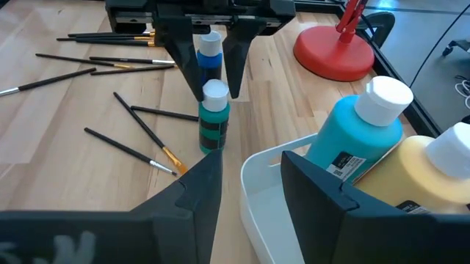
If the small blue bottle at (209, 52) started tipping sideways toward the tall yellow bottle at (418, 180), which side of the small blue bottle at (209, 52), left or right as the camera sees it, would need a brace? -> right
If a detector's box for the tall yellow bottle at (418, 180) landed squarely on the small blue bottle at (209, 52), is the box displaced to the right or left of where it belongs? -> left
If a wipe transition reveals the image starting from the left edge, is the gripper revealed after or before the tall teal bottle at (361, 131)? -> before
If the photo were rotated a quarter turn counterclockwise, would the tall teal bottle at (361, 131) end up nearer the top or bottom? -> top
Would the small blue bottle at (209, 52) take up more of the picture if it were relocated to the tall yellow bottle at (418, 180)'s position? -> yes
